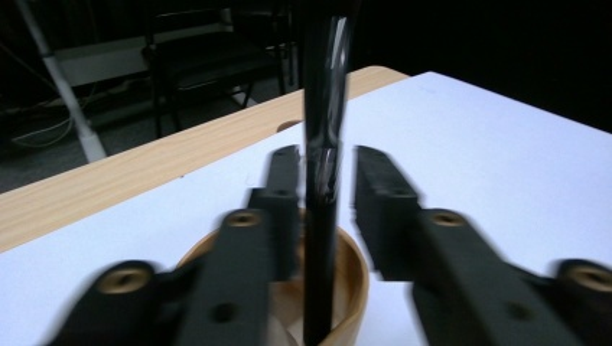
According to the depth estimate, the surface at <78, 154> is 1.33 metres from the camera.
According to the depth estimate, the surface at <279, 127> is 0.36 metres from the camera.
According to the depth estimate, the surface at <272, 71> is 1.09 metres from the camera.
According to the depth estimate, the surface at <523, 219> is 0.25 metres from the camera.
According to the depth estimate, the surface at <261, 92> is 1.77 metres from the camera.
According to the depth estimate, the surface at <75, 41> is 1.42 metres from the camera.
